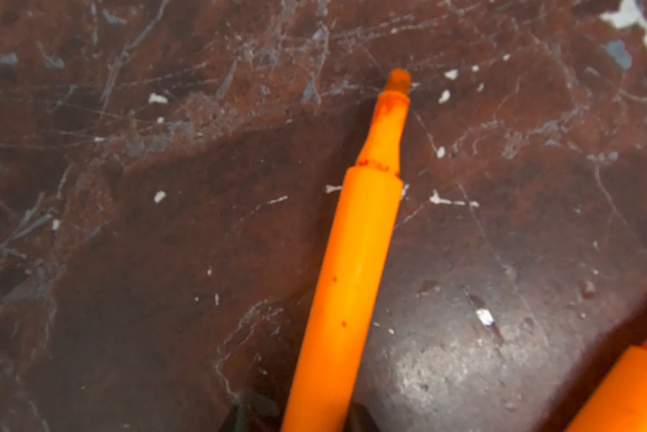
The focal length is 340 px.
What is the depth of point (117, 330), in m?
0.098
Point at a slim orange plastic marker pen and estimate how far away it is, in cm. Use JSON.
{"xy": [349, 277], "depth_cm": 8.4}
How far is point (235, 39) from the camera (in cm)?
9.7
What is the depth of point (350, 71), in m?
0.097
